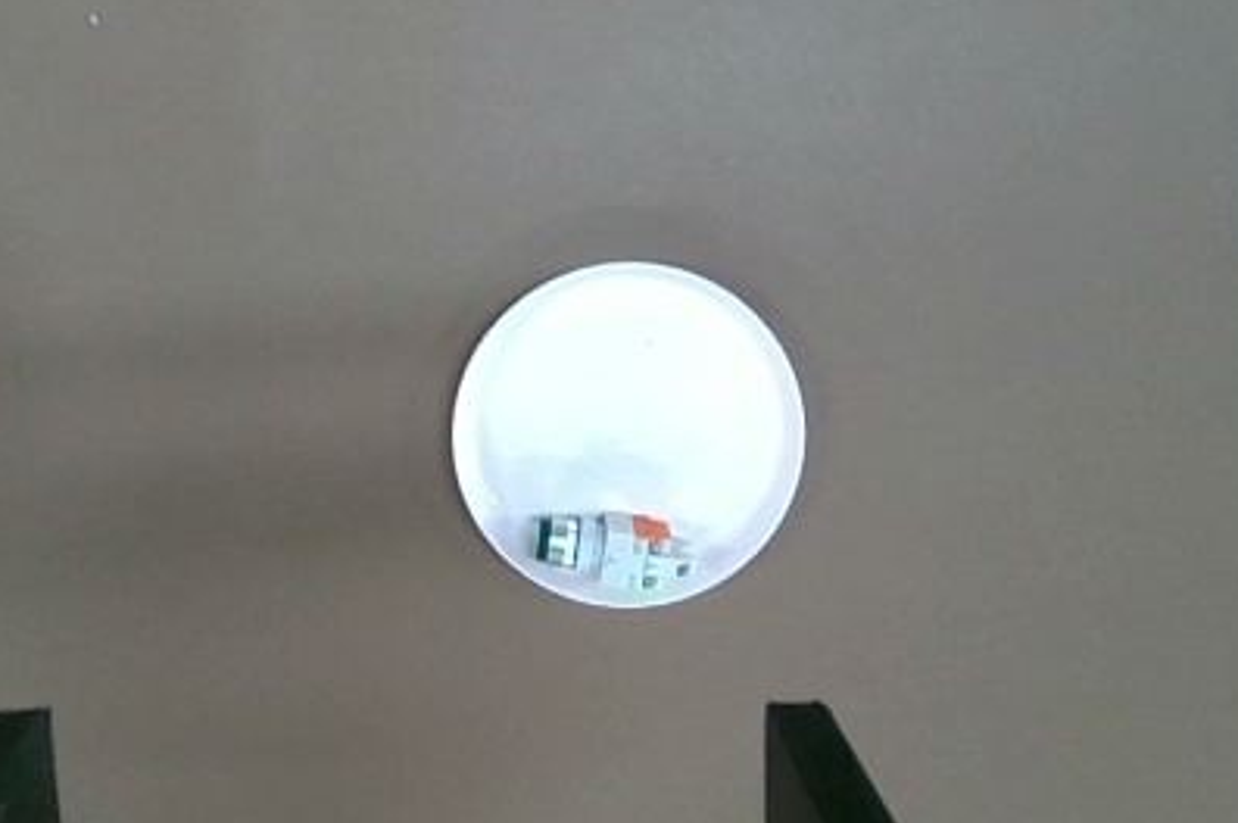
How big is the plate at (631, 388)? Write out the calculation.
Real size ≈ 18.5 cm
Edge pixels: (505, 558), (752, 311)
Size in pixels = √((752 - 505)² + (558 - 311)²) = 349 px
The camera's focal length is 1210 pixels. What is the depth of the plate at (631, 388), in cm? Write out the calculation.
Depth = focal length · real size / size in pixels = 1210 · 18.5 / 349 = 64.1 cm
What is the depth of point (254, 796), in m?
0.674
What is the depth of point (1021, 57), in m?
0.625
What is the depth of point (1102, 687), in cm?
65.7
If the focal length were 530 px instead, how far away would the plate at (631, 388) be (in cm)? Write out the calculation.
Depth = focal length · real size / size in pixels = 530 · 18.5 / 349 = 28.1 cm
